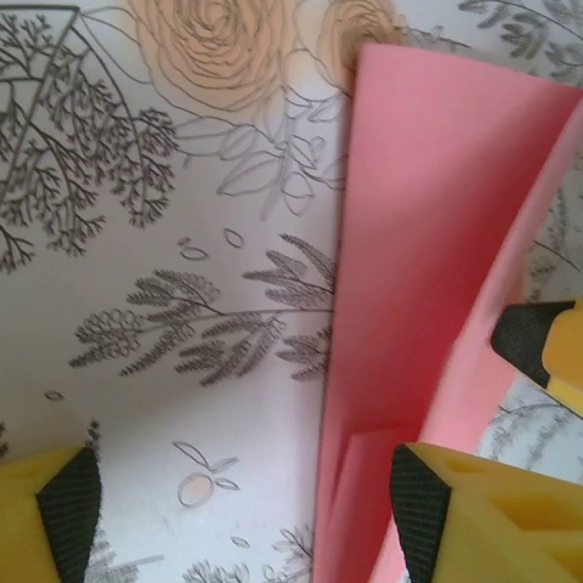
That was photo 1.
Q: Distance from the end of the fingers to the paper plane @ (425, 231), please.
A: 8.5 centimeters.
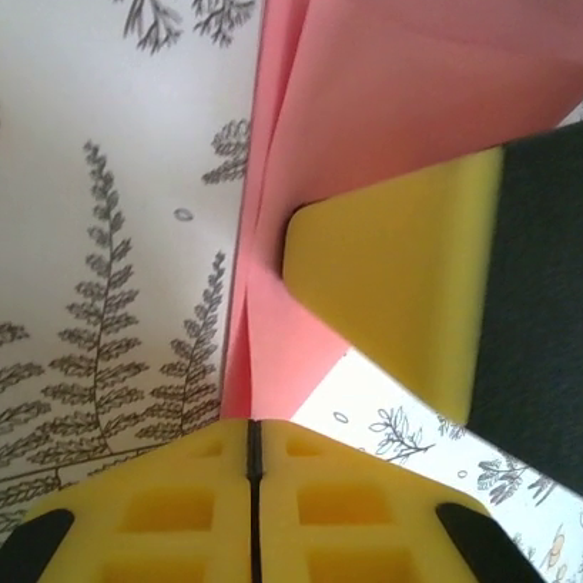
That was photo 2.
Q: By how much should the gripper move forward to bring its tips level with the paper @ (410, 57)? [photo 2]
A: 4.7 centimeters.
